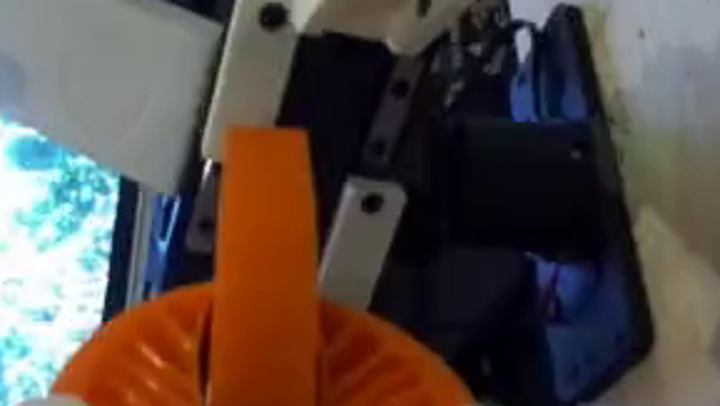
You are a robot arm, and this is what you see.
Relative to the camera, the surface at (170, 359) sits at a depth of 14 centimeters.
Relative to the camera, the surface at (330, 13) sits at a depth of 23 centimeters.
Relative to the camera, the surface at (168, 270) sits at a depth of 29 centimeters.
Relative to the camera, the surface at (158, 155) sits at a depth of 29 centimeters.
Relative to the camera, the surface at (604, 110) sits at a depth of 45 centimeters.
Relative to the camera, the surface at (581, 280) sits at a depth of 43 centimeters.
